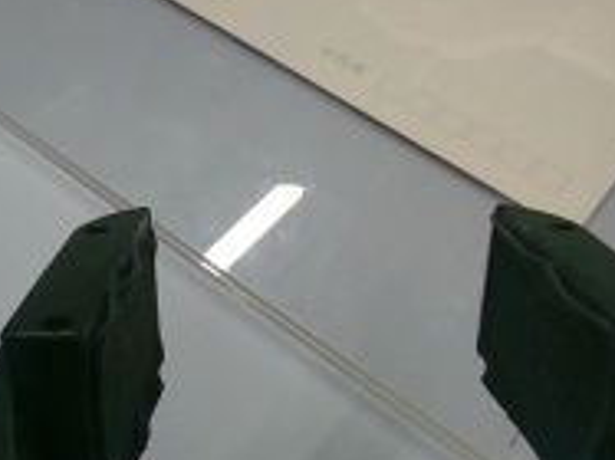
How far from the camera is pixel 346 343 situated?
0.16 metres

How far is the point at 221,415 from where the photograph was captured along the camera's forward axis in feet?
0.48

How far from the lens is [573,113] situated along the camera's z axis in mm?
218

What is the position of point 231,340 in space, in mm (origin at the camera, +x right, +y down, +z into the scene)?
(-17, 25, 157)

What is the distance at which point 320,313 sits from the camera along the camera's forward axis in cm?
16.4

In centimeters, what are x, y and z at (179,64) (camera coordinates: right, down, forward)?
(-3.8, -4.9, 21.5)

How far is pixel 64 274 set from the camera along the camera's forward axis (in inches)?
3.41

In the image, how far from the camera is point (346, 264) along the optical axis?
0.17m

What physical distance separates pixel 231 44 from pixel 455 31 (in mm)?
72

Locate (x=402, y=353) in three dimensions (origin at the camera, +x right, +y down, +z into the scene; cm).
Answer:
(2.1, 2.8, 16.0)

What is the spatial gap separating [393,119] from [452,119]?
17 millimetres

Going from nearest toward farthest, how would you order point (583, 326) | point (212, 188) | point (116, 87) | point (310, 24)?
point (583, 326) → point (212, 188) → point (116, 87) → point (310, 24)

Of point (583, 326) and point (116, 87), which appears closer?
point (583, 326)

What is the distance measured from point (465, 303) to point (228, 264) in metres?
0.06

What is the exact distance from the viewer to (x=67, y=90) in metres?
0.20

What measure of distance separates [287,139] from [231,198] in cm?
2.7

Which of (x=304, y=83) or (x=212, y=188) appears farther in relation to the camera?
(x=304, y=83)

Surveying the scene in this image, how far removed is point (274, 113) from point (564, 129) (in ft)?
0.28

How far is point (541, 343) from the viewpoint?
0.09 metres

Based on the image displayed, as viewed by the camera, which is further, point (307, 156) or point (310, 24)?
point (310, 24)

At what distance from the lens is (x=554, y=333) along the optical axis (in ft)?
0.29

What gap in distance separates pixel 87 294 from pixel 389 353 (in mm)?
92

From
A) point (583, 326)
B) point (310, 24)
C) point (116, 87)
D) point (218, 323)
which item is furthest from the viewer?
point (310, 24)
